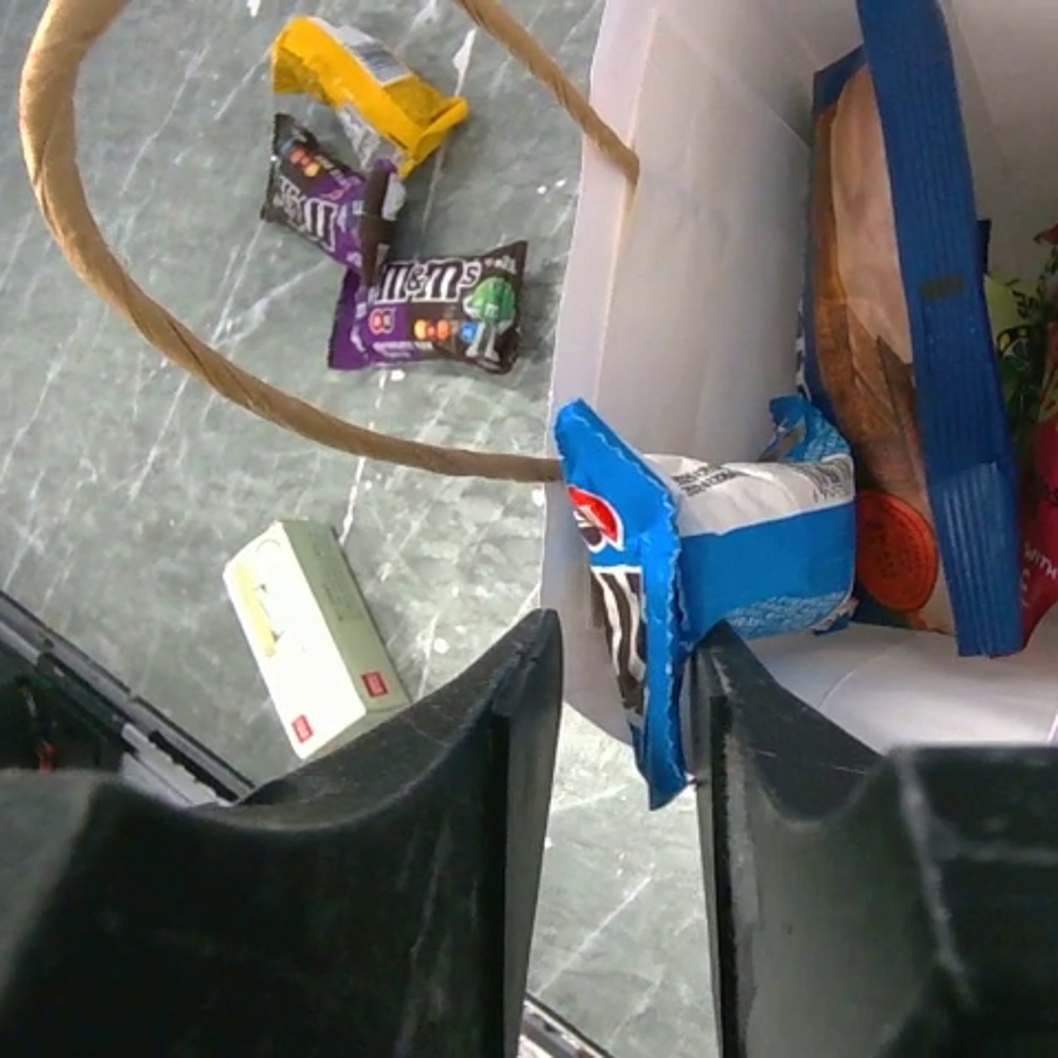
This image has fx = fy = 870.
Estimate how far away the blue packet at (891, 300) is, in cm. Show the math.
Physical size ≈ 12.9 cm
Endpoints: (857, 52), (937, 629)
Size in the image = √((937 − 857)² + (629 − 52)²) = 583 px
Distance from the camera = focal length × physical size / size in the image = 870 × 12.9 / 583 = 19.3 cm
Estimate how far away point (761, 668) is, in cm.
11.4
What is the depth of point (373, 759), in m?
0.083
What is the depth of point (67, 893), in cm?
3.1
